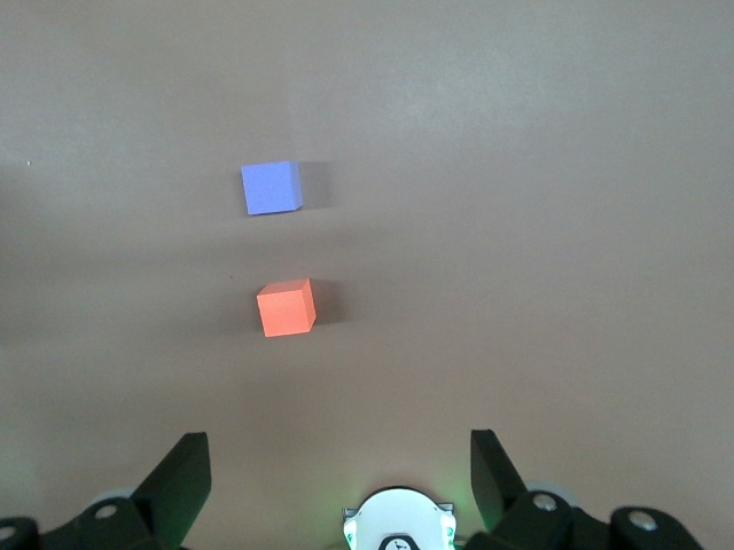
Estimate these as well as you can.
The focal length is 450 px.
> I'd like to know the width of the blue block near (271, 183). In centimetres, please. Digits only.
6.8
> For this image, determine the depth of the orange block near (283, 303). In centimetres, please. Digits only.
59.2
